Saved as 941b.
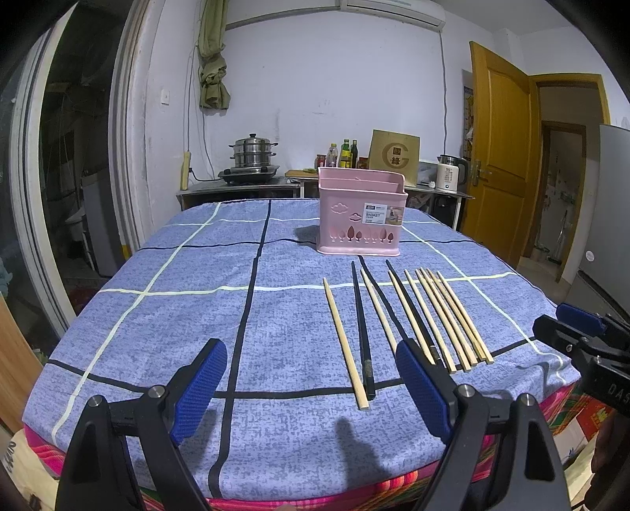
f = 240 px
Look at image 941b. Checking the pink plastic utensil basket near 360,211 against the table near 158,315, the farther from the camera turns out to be the pink plastic utensil basket.
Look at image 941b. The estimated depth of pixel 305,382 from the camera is 0.181 m.
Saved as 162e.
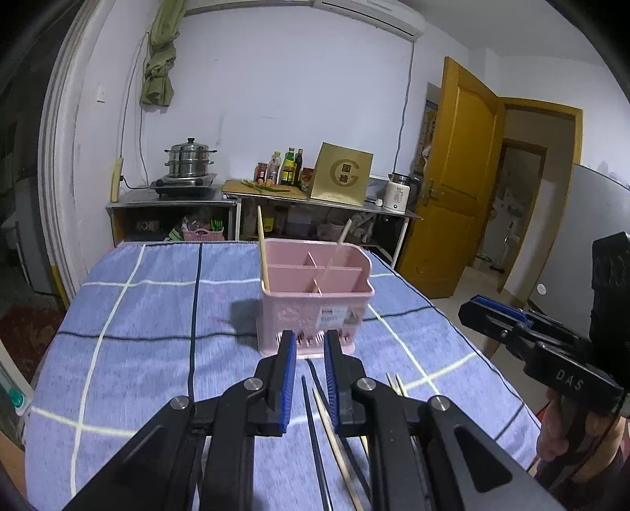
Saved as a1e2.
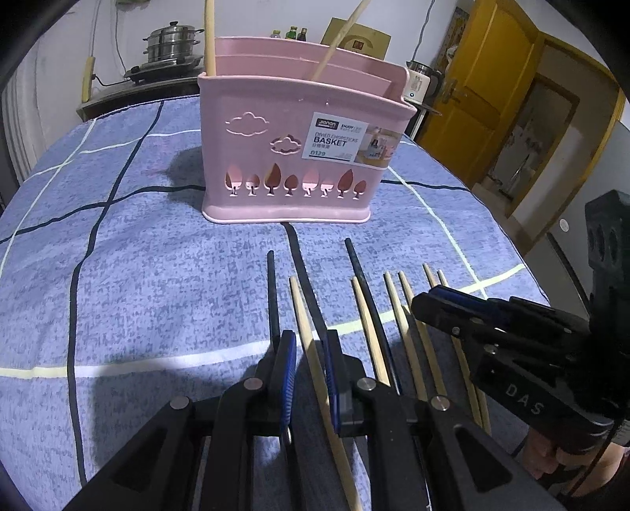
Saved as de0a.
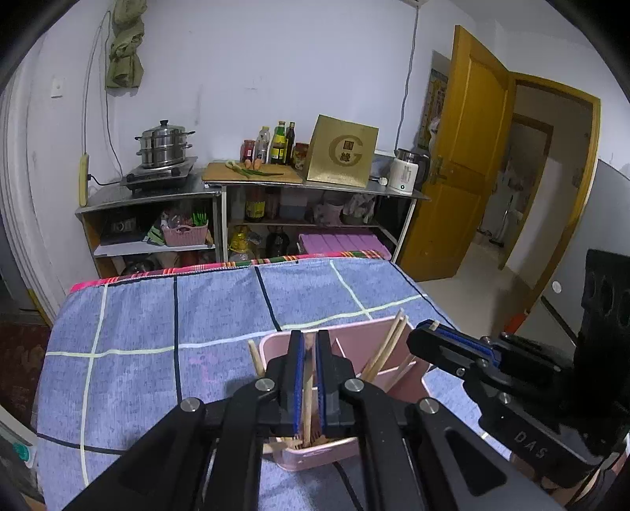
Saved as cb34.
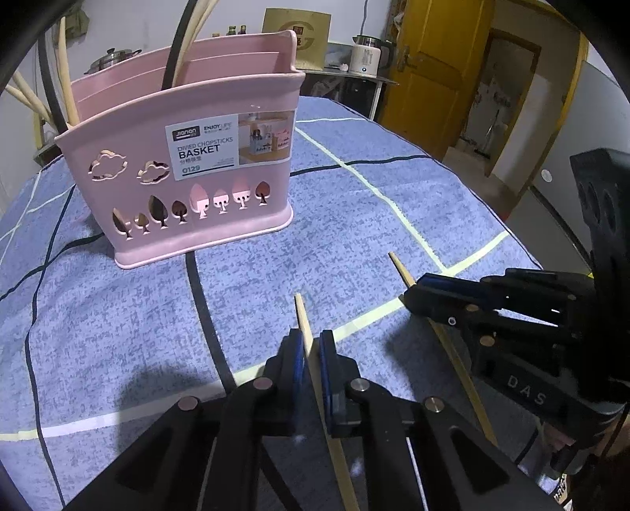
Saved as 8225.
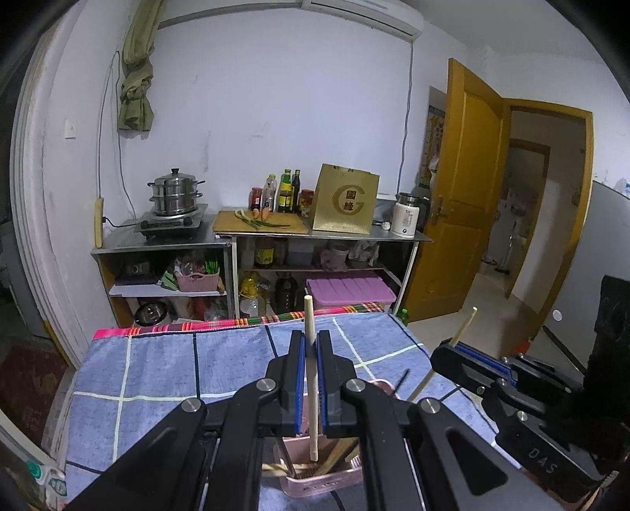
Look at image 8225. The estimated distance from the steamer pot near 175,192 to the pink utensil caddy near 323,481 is 1.205 m.
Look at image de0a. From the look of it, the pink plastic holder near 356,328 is 0.225 m from the camera.
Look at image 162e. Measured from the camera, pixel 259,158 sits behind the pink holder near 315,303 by 1.162 m.
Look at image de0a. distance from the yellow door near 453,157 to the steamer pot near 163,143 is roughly 1.607 m
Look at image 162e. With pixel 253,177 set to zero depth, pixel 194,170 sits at -0.385 m.
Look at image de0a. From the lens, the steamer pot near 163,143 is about 0.820 m away.
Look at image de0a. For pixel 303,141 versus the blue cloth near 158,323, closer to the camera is the blue cloth near 158,323.
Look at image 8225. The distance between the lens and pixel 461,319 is 1.852 m.
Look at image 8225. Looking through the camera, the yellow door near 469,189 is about 1.332 m away.
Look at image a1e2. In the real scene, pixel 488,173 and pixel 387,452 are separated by 3.798 m, point to point.
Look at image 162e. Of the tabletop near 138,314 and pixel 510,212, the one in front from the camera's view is the tabletop near 138,314.
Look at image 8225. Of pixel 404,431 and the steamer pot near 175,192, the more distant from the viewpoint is the steamer pot near 175,192.
